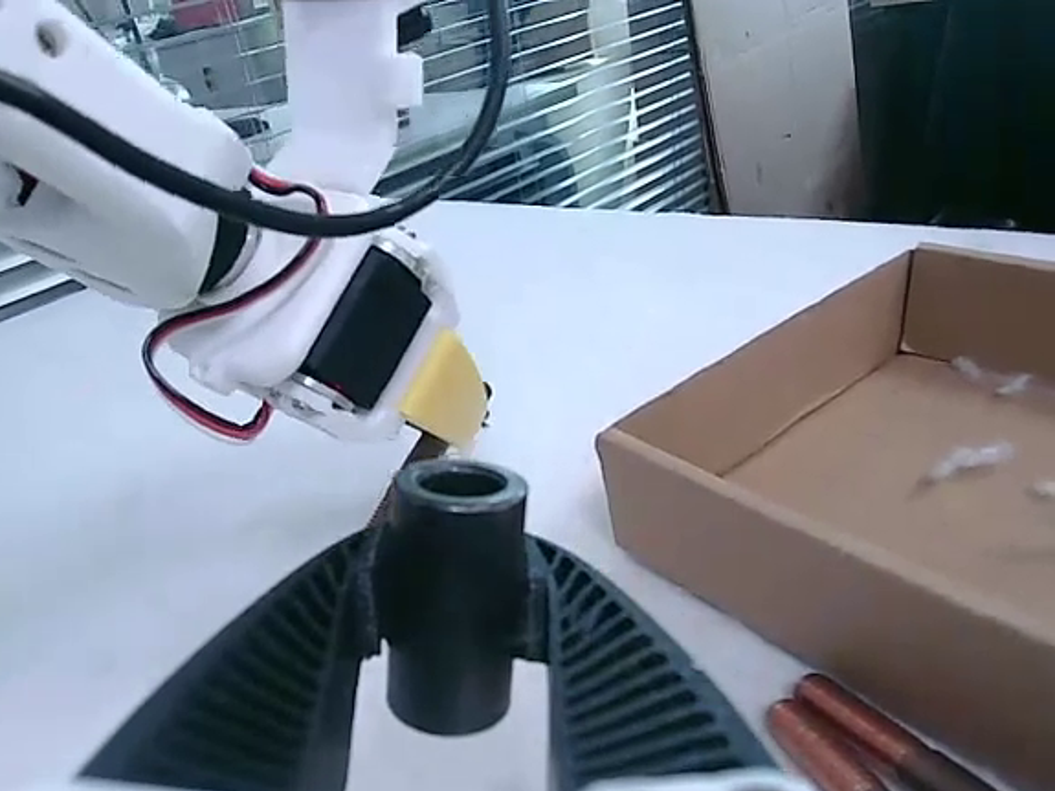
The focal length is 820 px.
Q: check: width of the black sleeve @ (452, 613) < 4 cm?
A: yes
